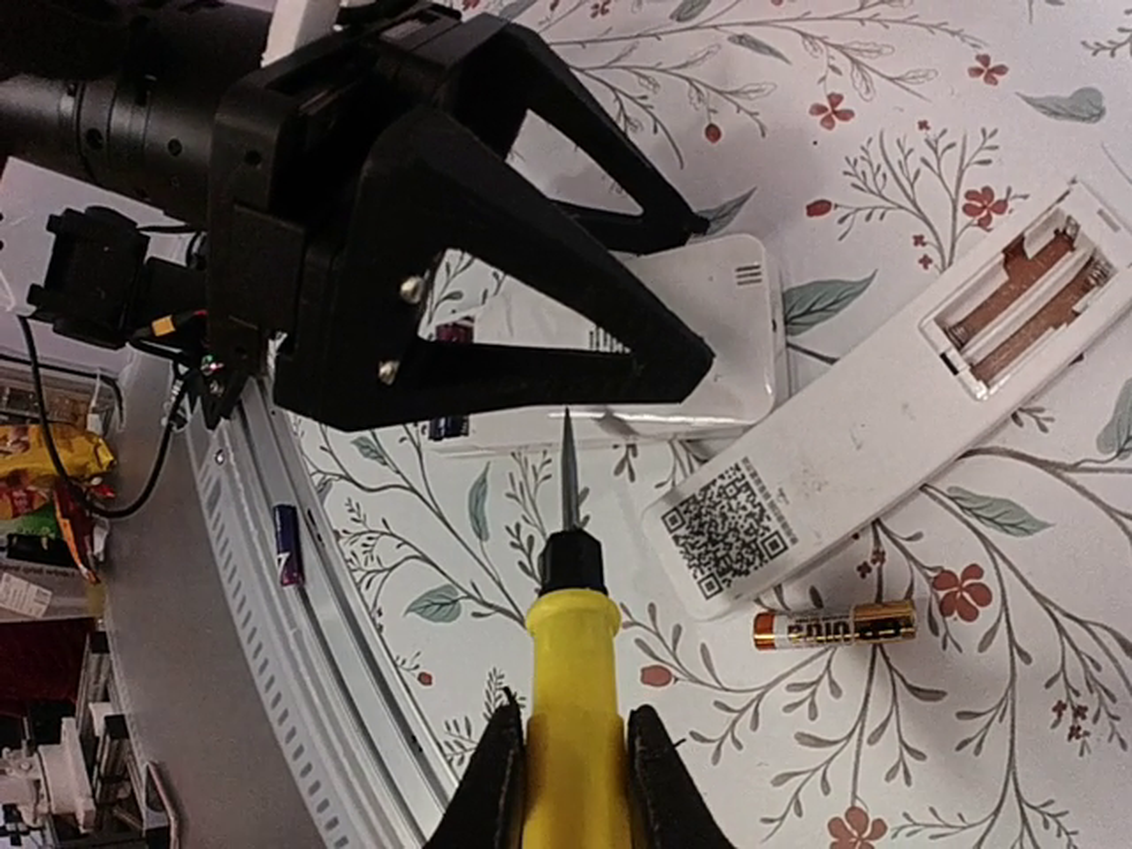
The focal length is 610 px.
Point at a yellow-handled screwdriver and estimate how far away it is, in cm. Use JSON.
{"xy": [575, 729], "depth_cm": 8.3}
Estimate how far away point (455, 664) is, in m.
0.22
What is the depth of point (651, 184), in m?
0.16
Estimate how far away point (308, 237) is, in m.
0.10
